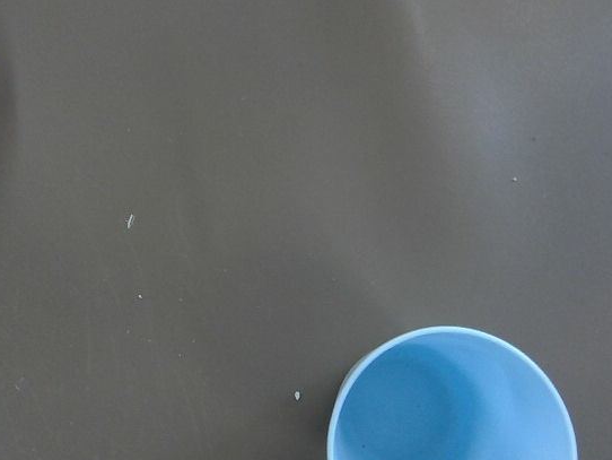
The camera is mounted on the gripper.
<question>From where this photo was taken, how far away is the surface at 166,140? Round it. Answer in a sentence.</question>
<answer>The depth of the surface at 166,140 is 26 centimeters.</answer>
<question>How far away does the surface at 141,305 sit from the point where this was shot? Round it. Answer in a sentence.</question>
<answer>The camera sees the surface at 141,305 at a depth of 25 centimeters.</answer>
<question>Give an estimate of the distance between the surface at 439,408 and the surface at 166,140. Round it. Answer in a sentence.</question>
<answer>Measured point to point, the surface at 439,408 and the surface at 166,140 are 18 centimeters apart.</answer>
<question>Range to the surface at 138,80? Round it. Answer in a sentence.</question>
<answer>The surface at 138,80 sits 27 centimeters from the camera.</answer>
